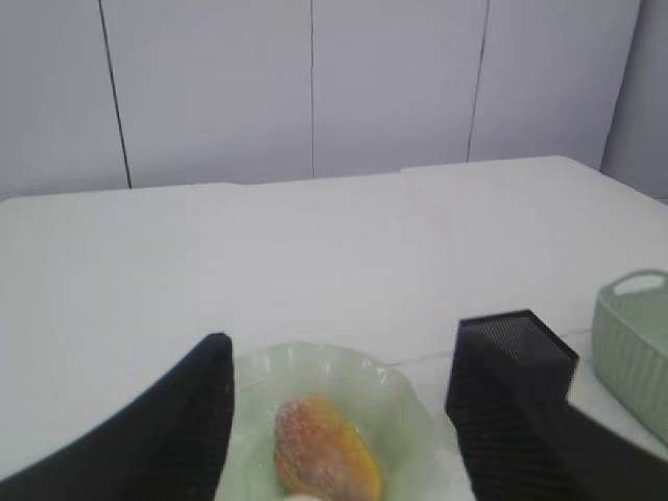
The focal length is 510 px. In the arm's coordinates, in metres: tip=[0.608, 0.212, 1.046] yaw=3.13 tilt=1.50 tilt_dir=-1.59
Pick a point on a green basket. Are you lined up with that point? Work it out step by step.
Green basket: at (629, 333)
Going straight down, the gripper lands: below the image
Error right in the image ≈ 0.274 m
Error up in the image ≈ 0.298 m
Image right, in the arm's axes = (cos(yaw), sin(yaw)) = (cos(3.13), sin(3.13)) = (-1.000, 0.012)
Image up, in the arm's axes = (-sin(yaw), cos(yaw)) = (-0.012, -1.000)
Move = error right × image right + error up × image up = 0.274 × (-1.000, 0.012) + 0.298 × (-0.012, -1.000) = (-0.278, -0.295) m
Target = tip + move = (0.608, 0.212) + (-0.278, -0.295) = (0.330, -0.083) m
Distance to move = √((-0.278)² + (-0.295)²) = 0.405 m
Lined up (within 0.02 m)? 0.405 ≥ 0.02, so no
